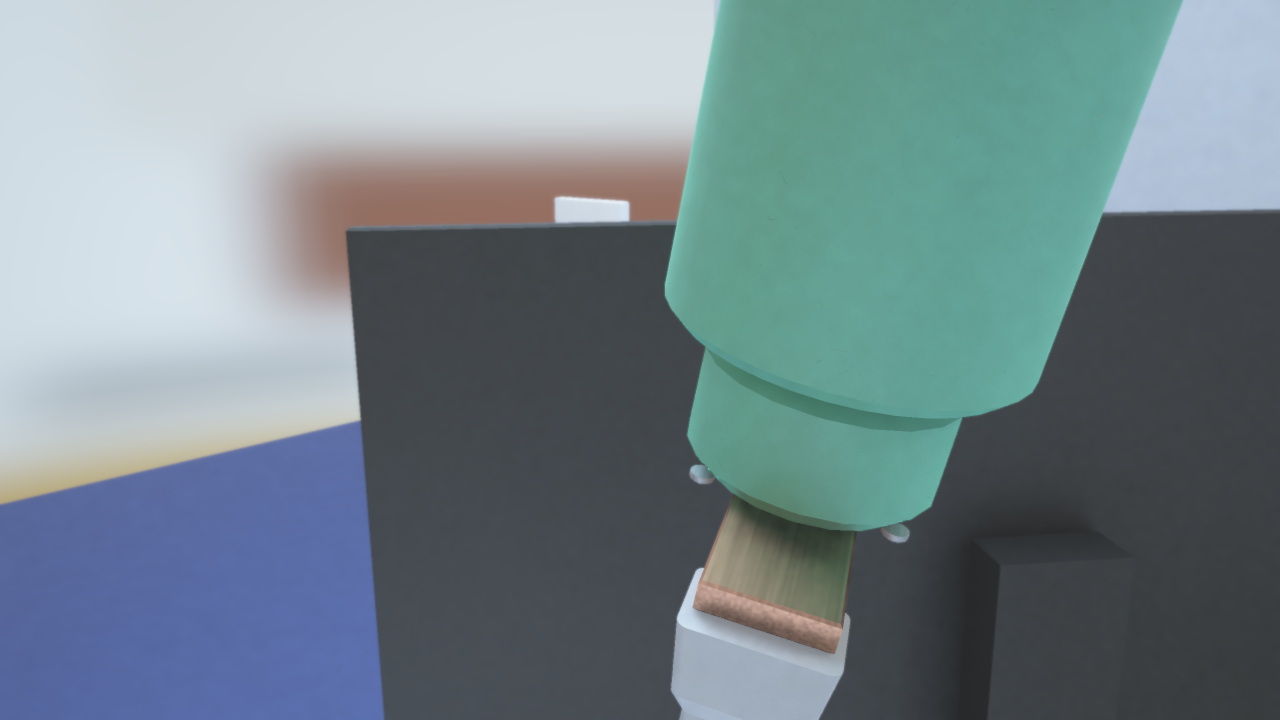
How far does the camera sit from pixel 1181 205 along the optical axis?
123.83 inches

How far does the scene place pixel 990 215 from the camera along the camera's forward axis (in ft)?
0.461

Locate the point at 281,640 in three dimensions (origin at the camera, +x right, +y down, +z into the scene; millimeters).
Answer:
(-981, 767, 2640)

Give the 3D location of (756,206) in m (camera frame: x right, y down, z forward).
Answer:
(0.018, -0.024, 0.151)

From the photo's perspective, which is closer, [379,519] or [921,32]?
[921,32]

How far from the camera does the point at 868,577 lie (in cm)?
39.4

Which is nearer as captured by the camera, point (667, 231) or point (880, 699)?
point (667, 231)

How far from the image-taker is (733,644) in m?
0.152

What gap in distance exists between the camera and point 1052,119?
0.136 meters

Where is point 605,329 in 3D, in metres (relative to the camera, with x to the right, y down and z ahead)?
(-0.013, -0.011, 0.357)

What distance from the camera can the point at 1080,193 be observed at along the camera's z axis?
0.476 ft

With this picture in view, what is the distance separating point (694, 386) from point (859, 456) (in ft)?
0.669

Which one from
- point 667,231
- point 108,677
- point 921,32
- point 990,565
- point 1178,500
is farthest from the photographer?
point 108,677

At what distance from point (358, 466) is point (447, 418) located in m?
3.825

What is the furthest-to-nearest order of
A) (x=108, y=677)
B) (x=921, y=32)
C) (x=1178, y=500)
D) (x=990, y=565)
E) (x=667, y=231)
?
(x=108, y=677), (x=1178, y=500), (x=990, y=565), (x=667, y=231), (x=921, y=32)

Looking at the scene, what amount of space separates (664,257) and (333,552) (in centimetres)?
308.6

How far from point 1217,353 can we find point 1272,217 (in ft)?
0.185

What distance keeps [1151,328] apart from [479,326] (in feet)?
0.864

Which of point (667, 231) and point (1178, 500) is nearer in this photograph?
point (667, 231)

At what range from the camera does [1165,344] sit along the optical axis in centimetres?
38.5

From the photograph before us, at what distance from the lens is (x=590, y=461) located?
36.9 cm

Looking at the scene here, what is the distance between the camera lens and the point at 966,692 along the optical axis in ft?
1.324
